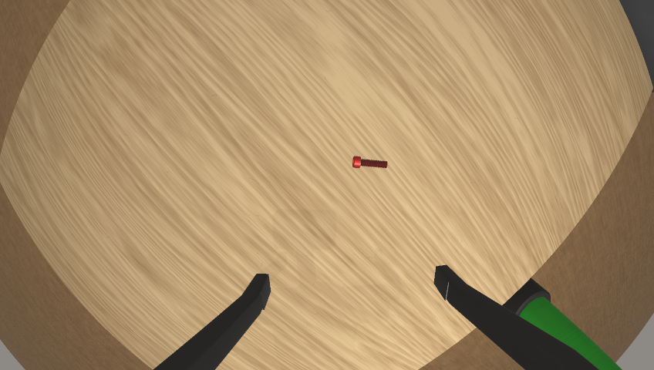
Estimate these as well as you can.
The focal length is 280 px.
**Check whether the distance from the camera to point (560, 222) exceeds 15 cm.
A: Yes
B: No**
A: Yes

**the camera and the bolt located at (368, 163) less than 10 cm apart?
A: No
B: Yes**
A: No

**How far back from the lens is point (550, 262)?
A: 18.0 cm
B: 112.3 cm
C: 33.1 cm
D: 61.0 cm**
B: 112.3 cm

**Using depth, how far is point (560, 104) from the bolt located at (368, 163)?
A: 43.2 cm
B: 30.5 cm**
B: 30.5 cm

**What's the depth of point (82, 216) in this frame?
A: 47.6 cm
B: 29.9 cm**
B: 29.9 cm

